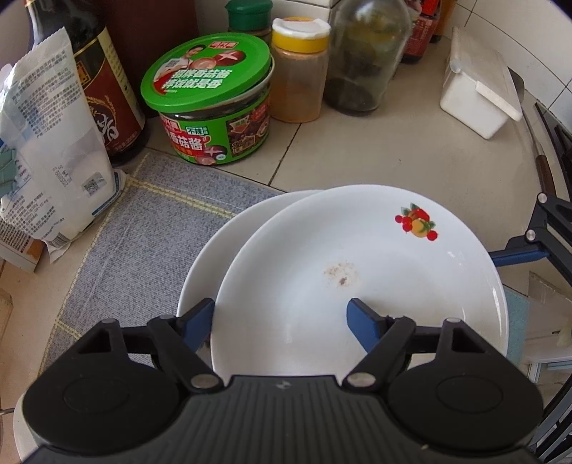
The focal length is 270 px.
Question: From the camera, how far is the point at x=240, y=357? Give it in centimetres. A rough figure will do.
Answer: ~13 centimetres

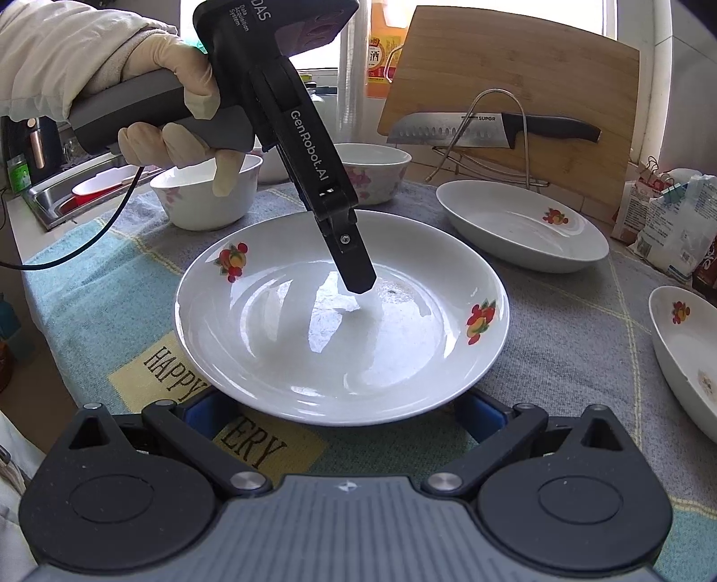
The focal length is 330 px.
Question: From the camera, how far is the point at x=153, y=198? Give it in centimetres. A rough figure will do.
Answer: ~36 centimetres

